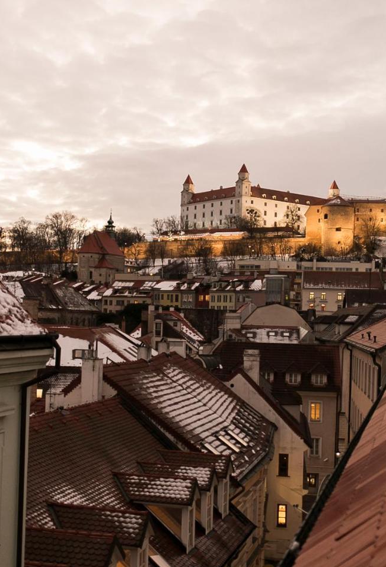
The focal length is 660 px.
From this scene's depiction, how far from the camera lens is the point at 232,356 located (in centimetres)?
3730

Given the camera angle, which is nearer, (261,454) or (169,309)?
(261,454)

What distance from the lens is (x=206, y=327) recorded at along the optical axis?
6711 centimetres

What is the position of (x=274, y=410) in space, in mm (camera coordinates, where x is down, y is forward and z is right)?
(4742, 24443, 3041)

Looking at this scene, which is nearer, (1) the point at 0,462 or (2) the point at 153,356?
(1) the point at 0,462

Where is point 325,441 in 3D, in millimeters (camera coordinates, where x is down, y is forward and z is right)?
(8053, 33491, 6745)

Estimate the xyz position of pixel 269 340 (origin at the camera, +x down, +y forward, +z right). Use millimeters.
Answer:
(3947, 45503, 5291)

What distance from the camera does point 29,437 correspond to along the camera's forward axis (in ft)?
41.4

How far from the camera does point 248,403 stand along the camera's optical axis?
24.6m

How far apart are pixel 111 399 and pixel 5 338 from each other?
1094 cm

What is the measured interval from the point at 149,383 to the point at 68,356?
1658 centimetres

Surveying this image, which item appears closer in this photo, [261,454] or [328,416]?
[261,454]

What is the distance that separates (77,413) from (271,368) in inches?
863

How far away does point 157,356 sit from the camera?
23.1m

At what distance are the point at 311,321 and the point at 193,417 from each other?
44370 mm

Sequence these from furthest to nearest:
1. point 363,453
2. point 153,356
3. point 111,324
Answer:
point 111,324
point 153,356
point 363,453

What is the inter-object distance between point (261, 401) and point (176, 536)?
11.7 m

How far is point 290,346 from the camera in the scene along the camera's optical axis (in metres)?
37.2

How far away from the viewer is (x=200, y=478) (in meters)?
13.9

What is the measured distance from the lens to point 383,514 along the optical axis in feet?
12.2

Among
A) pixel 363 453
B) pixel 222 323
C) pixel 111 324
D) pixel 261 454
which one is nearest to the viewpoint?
pixel 363 453

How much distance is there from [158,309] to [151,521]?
197ft

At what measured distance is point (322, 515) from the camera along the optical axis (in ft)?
16.2
